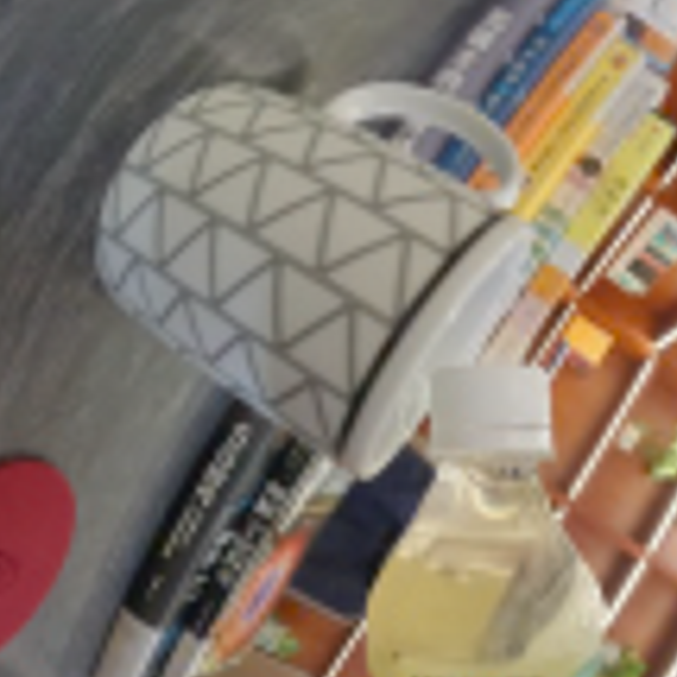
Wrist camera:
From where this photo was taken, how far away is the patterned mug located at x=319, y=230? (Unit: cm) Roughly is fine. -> Around 11 centimetres.
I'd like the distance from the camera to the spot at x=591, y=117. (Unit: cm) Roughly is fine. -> Around 26 centimetres.
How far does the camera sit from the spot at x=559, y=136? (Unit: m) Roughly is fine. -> Around 0.26 metres.
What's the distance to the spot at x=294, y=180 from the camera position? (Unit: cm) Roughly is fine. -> Around 12 centimetres.
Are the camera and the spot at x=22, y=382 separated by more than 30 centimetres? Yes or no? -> No.
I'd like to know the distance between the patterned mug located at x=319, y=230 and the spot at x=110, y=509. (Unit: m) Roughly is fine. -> Around 0.17 metres.
